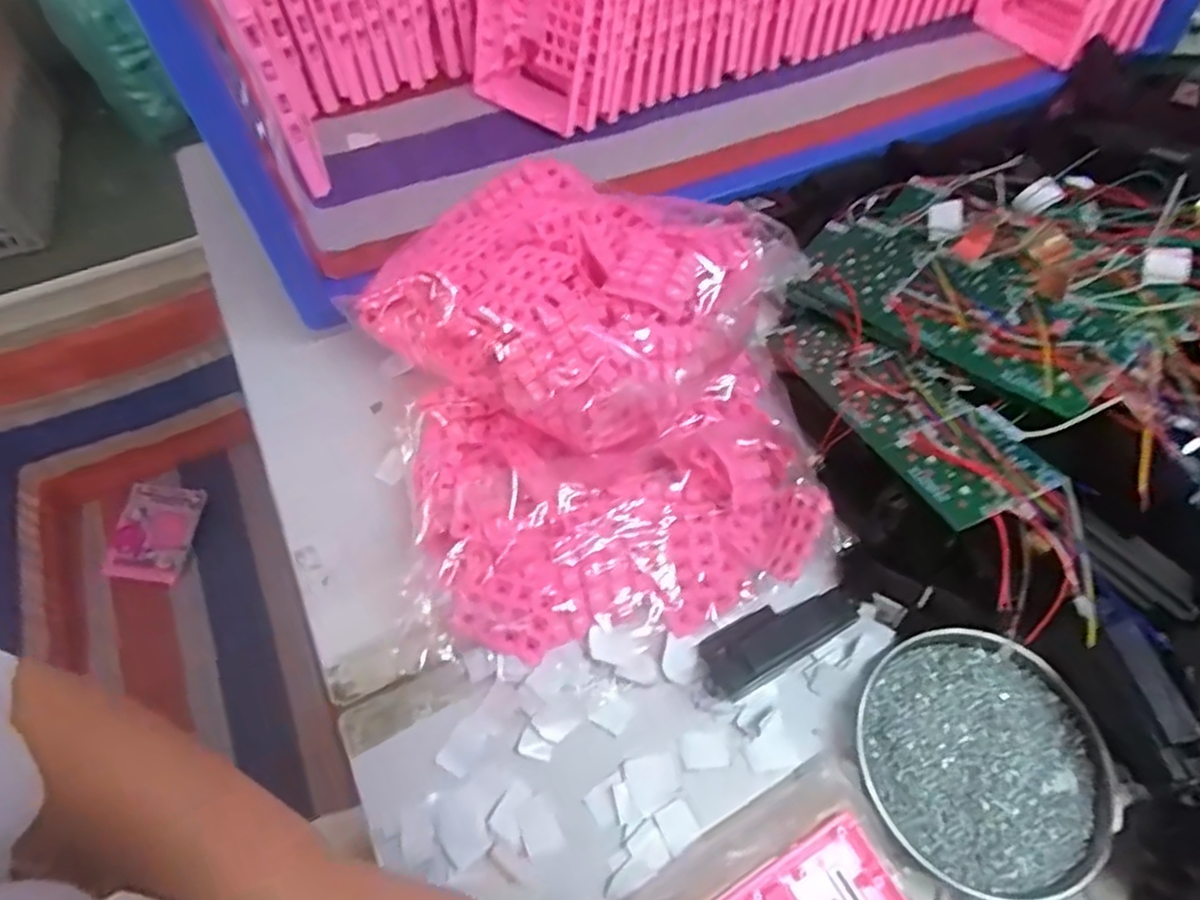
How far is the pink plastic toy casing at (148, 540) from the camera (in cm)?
117.1
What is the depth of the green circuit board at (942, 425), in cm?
45.0
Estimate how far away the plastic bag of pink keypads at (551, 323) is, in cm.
46.5
